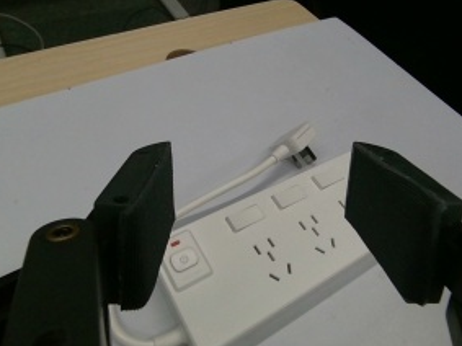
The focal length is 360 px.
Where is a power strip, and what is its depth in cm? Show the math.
Position in the image: (258, 260)
Endpoints: (245, 199), (298, 313)
Apparent size = √((298 − 245)² + (313 − 199)²) = 126 px
Real size ≈ 9.4 cm
Depth = focal length × real size ÷ apparent size = 360 × 9.4 ÷ 126 = 26.9 cm
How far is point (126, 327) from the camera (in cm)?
24.1
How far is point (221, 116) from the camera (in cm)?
37.0
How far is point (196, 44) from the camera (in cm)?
46.7
